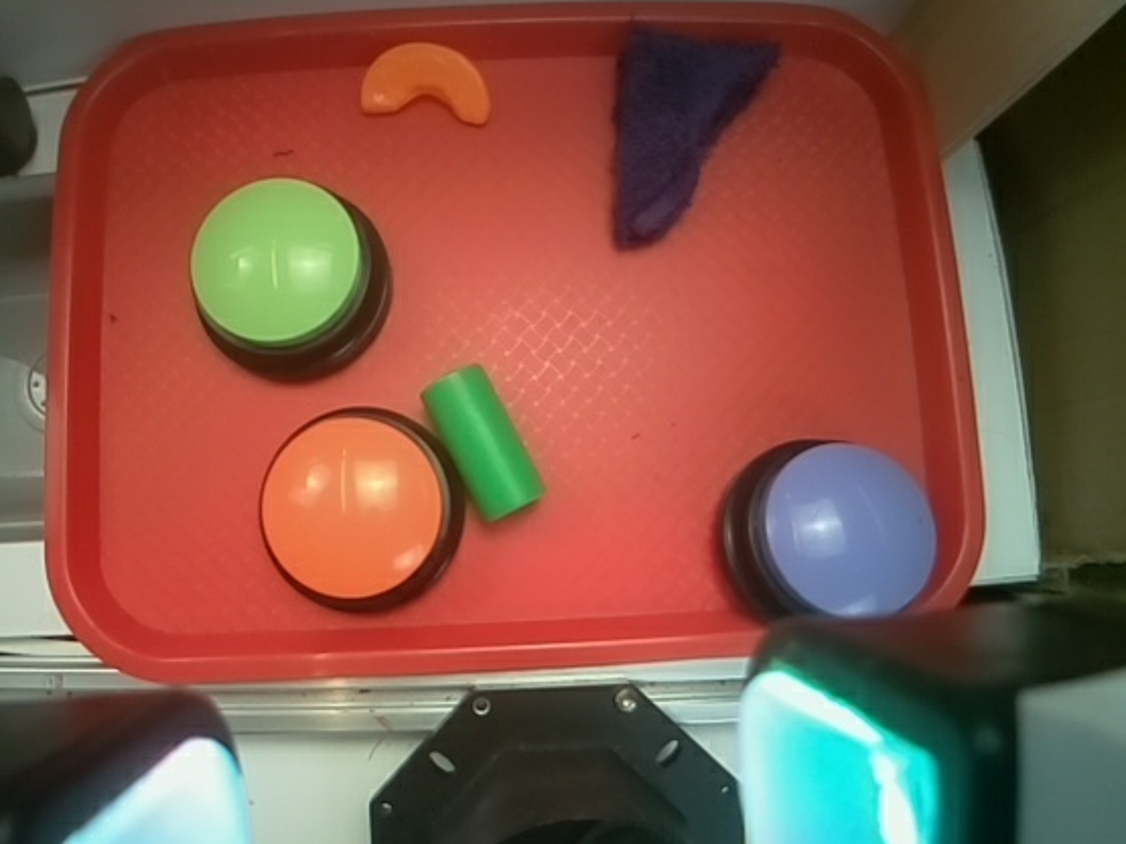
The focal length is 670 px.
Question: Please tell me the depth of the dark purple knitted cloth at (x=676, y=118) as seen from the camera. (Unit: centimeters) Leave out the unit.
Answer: 30.7

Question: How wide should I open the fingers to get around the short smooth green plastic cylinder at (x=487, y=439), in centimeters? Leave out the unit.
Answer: 2.8

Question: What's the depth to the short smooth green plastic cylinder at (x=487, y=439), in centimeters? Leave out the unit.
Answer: 27.4

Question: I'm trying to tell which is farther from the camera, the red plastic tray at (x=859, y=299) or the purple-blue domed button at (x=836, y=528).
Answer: red plastic tray

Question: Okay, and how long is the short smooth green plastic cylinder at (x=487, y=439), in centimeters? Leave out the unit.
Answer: 6.2

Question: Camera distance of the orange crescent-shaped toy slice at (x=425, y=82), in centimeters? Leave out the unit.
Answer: 31.0

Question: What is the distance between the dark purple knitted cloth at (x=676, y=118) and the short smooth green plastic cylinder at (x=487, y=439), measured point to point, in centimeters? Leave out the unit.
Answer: 18.1

